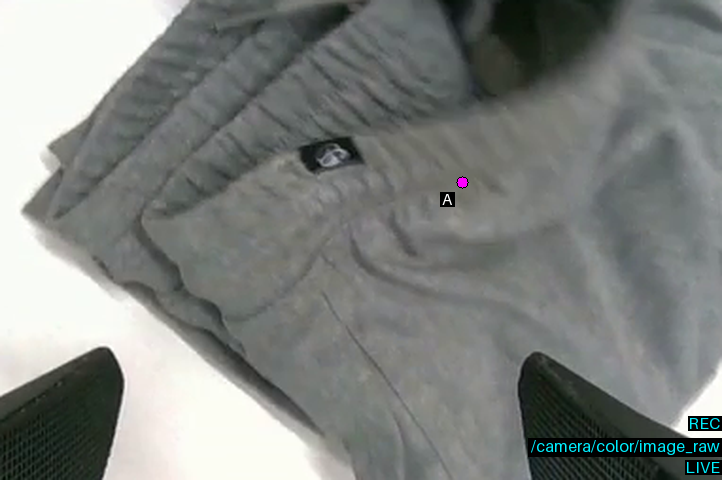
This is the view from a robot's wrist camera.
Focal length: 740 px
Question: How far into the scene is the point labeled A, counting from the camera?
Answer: 0.295 m.

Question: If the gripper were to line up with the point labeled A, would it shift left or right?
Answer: Right.

